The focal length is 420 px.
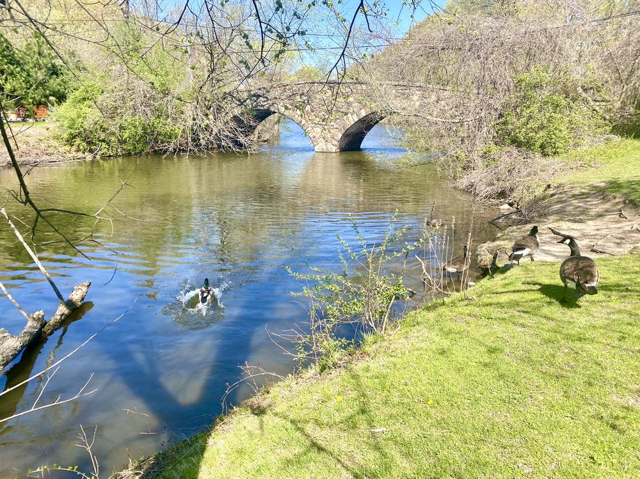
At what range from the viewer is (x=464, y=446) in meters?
4.06

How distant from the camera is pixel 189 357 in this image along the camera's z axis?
783cm

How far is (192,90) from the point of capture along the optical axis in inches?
502

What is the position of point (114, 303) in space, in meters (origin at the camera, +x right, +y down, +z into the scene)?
(-4.92, 1.53, 10.12)

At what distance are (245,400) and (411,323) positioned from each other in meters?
2.91

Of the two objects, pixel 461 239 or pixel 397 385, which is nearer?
pixel 397 385

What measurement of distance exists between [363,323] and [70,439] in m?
4.76

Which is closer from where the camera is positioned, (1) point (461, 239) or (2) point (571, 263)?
(2) point (571, 263)

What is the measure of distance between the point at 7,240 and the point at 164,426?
468 inches

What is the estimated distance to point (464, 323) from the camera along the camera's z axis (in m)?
6.36

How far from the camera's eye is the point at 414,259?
40.0 ft

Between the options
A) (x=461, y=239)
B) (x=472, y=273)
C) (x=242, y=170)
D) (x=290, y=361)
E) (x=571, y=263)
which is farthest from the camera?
(x=242, y=170)

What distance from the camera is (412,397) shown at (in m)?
4.87

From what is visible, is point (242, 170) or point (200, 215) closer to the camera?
point (200, 215)

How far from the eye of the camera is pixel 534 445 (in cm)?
396

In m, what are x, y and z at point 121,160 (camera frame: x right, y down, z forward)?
(-14.78, -5.85, 31.38)

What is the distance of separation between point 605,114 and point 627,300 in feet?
55.9

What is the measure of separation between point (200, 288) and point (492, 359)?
279 inches

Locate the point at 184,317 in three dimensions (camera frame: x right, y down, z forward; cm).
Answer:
(-303, 174, 940)

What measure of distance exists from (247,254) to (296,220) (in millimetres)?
4078

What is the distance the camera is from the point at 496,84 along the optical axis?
1880 cm

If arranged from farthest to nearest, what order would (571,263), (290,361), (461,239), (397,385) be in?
(461,239) → (290,361) → (571,263) → (397,385)

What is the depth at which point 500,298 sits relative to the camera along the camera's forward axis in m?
7.04
